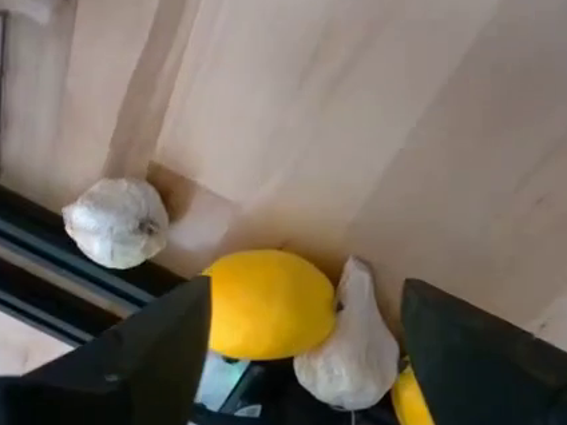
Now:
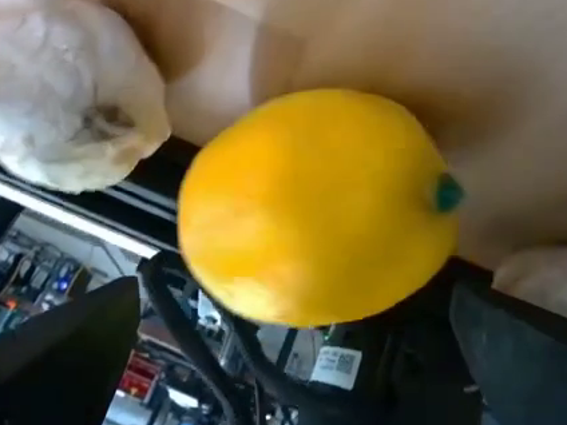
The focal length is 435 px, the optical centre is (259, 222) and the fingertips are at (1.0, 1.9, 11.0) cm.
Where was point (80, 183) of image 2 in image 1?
[121, 259]
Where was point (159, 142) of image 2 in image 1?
[160, 248]
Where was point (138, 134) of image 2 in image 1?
[156, 238]
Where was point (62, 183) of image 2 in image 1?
[113, 257]
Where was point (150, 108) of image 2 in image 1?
[163, 230]
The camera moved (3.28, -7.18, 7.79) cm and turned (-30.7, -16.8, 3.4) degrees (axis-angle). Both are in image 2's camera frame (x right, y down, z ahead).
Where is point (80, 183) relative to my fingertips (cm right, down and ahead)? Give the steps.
In image 1: (121, 259)
Lens distortion: small
Without the rotation = (121, 259) rotated by (30.7, 16.8, -3.4) degrees = (244, 19)
Parallax in x = 244 - 80 = 164 px
Pixels from centre = 244 - 259 = -15 px
Depth = (focal length * move right - pixels from centre * move ahead) / parallax = (435 * 3.28 - (-15) * 7.79) / 164 = (1426.8 - (-116.85)) / 164 = 1543.65 / 164 = 9.4 cm
Right of the camera = (x - centre x) * depth / focal length = (80 - 259) * 9.4 / 435 = -3.9 cm
Down from the camera = (y - centre y) * depth / focal length = (183 - 222) * 9.4 / 435 = -0.8 cm
Offset = (right, down, depth) - fingertips = (-3.9, -0.8, 9.4) - (1.0, 1.9, 11.0) = (-4.9, -2.7, -1.6) cm
Would closing now pinch that exact spot? no
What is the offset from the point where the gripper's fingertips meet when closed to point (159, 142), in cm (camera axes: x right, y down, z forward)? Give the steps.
In image 1: (160, 248)
Lens distortion: small
Without the rotation = (160, 248) rotated by (30.7, 16.8, -3.4) degrees = (283, 1)
Parallax in y = 1 - 142 = -141 px
Pixels from centre = 1 - 222 = -221 px
Depth = (focal length * move down - pixels from centre * move ahead) / parallax = (435 * (-7.18) - (-221) * 7.79) / (-141) = (-3123.3 - (-1721.59)) / (-141) = -1401.71 / (-141) = 9.9 cm
Right of the camera = (x - centre x) * depth / focal length = (159 - 259) * 9.9 / 435 = -2.3 cm
Down from the camera = (y - centre y) * depth / focal length = (142 - 222) * 9.9 / 435 = -1.8 cm
Offset = (right, down, depth) - fingertips = (-2.3, -1.8, 9.9) - (1.0, 1.9, 11.0) = (-3.3, -3.7, -1.1) cm
Would closing now pinch that exact spot? no
